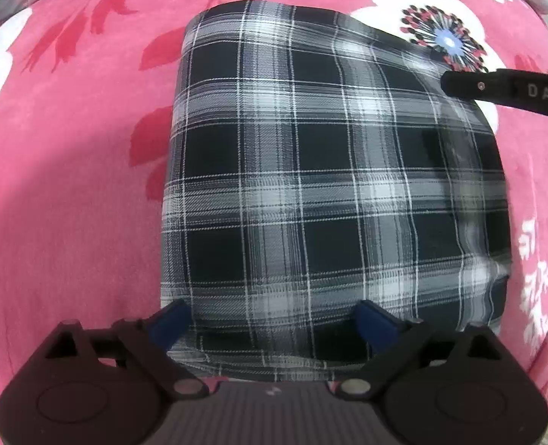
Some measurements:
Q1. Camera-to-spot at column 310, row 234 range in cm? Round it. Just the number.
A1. 15

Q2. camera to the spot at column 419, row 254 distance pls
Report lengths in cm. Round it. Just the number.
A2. 15

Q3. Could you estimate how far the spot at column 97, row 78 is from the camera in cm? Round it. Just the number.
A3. 18

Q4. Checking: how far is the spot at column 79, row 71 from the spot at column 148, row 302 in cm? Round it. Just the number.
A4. 21

